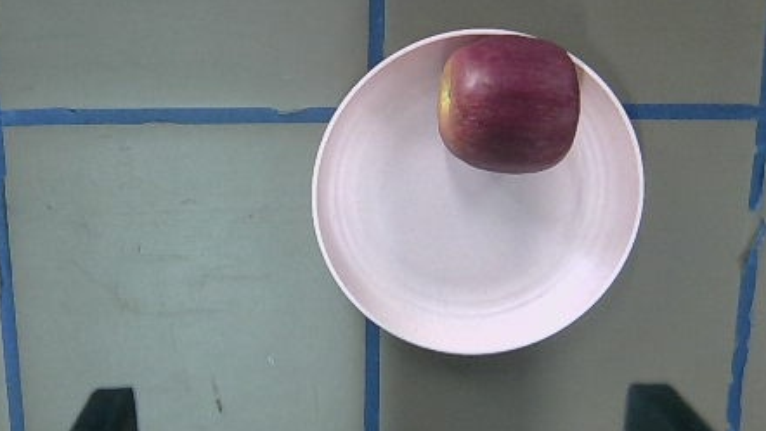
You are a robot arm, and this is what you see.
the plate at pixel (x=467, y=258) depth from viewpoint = 51.5 centimetres
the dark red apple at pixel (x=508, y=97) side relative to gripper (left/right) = right
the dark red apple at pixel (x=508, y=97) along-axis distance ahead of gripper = 27.7 centimetres
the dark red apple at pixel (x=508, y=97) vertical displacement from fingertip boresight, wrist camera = 4.2 centimetres up
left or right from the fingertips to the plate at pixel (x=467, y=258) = right
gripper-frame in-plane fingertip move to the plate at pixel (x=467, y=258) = 7.3 centimetres right / 6.5 centimetres down
